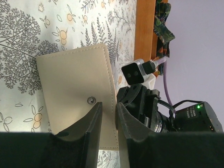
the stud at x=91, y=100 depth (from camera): 148 millimeters
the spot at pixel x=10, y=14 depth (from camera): 119 millimeters
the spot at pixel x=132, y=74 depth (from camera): 280 millimeters
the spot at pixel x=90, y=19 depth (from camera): 218 millimeters
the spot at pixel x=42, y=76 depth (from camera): 148 millimeters
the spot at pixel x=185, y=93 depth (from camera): 659 millimeters
